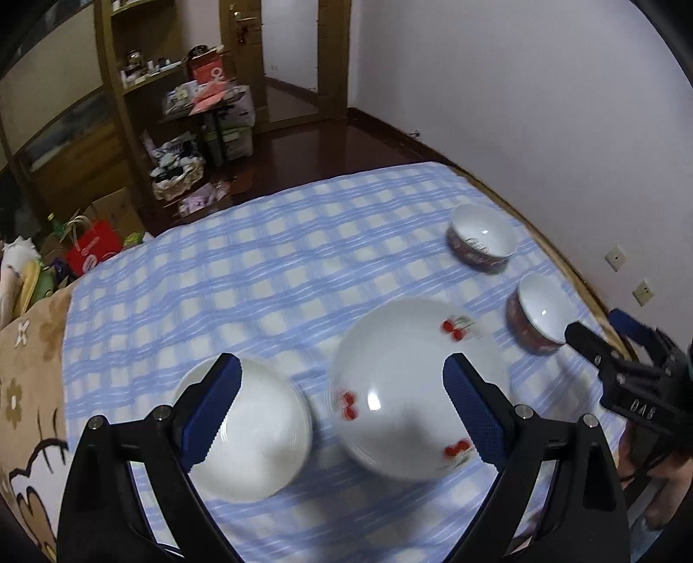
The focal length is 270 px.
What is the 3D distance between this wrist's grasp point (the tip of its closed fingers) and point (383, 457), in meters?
0.151

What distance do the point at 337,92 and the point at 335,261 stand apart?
78.43 inches

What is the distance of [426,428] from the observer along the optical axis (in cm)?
23.0

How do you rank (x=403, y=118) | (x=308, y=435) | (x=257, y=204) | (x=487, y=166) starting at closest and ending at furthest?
(x=308, y=435) → (x=257, y=204) → (x=487, y=166) → (x=403, y=118)

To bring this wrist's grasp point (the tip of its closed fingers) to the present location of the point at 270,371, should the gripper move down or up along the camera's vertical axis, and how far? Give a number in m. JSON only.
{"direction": "down", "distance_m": 0.045}

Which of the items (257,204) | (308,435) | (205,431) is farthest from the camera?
(257,204)

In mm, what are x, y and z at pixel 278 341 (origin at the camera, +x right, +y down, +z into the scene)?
(-73, 67, 291)

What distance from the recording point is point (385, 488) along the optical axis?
7.99 inches

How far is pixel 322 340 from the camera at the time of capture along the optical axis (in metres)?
0.294

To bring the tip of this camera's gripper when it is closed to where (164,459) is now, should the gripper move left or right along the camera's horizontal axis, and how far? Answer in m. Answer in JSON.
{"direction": "left", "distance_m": 0.045}

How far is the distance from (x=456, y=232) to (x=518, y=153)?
1017 mm

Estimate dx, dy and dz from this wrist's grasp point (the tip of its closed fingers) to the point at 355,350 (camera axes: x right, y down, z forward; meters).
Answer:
(0.013, 0.034, 0.130)

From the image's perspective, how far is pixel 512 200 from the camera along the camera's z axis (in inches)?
42.31

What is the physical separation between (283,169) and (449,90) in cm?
102.9

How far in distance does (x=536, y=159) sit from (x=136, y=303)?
140.9cm

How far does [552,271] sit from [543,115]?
0.878 meters

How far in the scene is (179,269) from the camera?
0.348 metres

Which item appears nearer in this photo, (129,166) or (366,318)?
(366,318)

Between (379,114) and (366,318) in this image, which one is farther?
(379,114)

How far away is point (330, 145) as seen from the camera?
1606mm

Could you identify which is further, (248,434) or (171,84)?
(171,84)

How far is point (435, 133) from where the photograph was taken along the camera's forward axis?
4.344 ft

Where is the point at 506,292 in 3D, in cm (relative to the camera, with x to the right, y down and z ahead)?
(23.8, 1.5, 33.7)

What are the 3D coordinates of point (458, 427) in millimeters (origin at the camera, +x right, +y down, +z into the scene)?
(119, 150, 228)

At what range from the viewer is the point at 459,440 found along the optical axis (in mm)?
217

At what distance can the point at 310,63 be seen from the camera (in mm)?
1520

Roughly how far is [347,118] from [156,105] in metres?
1.533
